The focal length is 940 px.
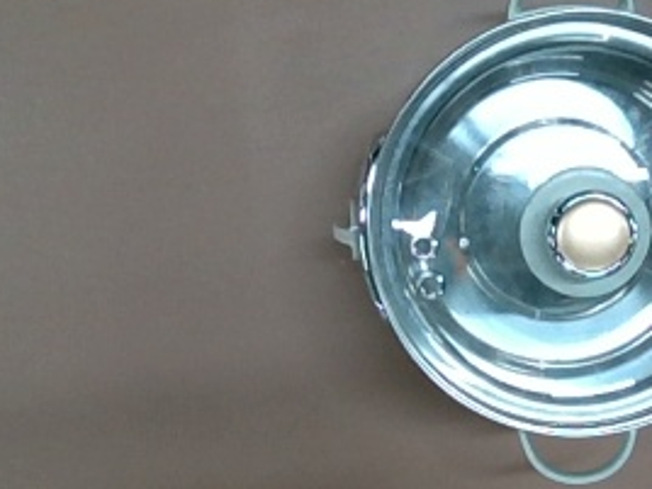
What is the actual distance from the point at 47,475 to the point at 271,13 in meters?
0.367

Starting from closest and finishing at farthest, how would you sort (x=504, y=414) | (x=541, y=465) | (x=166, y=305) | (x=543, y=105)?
(x=504, y=414)
(x=543, y=105)
(x=541, y=465)
(x=166, y=305)

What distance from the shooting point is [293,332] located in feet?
2.216

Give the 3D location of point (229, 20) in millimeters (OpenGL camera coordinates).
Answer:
(-62, 150, -663)

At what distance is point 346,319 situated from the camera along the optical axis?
66.9cm

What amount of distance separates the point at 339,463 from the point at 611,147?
0.971ft

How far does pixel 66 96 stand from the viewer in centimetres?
68.2

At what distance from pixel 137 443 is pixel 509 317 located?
0.957 feet

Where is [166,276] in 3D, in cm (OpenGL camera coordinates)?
(-10.9, -2.3, -68.4)

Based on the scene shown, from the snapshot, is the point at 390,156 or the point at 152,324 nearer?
the point at 390,156

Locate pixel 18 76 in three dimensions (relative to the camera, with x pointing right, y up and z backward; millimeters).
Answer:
(-206, 112, -686)

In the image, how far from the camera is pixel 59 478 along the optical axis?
2.319 feet

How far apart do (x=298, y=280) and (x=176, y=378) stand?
11.3 centimetres

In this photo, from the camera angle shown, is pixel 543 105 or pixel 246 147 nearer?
pixel 543 105

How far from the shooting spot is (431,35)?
2.118 feet

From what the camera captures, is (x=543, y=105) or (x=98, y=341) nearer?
(x=543, y=105)

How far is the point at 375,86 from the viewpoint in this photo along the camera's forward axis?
65.4 centimetres

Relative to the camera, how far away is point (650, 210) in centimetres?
56.0

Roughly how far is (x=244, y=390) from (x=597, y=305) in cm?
26.2

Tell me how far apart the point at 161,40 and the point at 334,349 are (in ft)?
0.791

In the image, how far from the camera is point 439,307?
57.4cm

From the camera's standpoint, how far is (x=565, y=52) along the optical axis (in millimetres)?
547

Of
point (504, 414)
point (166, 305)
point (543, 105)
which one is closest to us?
point (504, 414)
